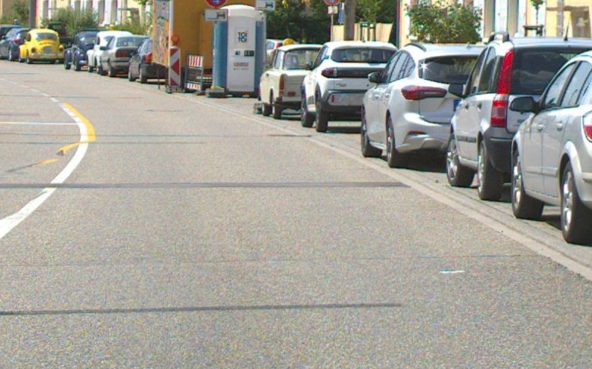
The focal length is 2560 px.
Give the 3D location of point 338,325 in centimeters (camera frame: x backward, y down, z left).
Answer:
(-1304, 71, -21)

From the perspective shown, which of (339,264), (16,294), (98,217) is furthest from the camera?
(98,217)

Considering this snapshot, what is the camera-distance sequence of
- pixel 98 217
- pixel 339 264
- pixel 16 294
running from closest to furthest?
pixel 16 294
pixel 339 264
pixel 98 217

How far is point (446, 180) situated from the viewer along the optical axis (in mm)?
26340

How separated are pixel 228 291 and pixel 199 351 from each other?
2747 millimetres

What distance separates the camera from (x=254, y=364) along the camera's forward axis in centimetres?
1150

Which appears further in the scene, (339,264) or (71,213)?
(71,213)

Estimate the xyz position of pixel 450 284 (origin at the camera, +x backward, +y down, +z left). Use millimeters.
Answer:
(-15292, 590, -922)

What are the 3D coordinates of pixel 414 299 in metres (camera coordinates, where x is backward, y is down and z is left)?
(-14.37, 0.64, -0.67)

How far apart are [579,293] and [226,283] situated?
208cm

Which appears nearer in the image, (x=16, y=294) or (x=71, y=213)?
(x=16, y=294)

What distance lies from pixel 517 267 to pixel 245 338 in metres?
4.10

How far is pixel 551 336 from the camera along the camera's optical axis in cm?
1274

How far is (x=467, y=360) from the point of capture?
11.8 metres

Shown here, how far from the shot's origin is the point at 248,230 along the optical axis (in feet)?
63.9

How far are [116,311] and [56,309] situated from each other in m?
0.33

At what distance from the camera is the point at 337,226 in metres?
19.9

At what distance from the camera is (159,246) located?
59.4 feet

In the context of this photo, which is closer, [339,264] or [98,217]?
[339,264]

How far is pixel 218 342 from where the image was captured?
12272 millimetres

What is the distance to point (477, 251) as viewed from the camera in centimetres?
1755

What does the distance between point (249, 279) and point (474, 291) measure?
56.1 inches

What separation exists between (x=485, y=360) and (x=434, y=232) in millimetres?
7578
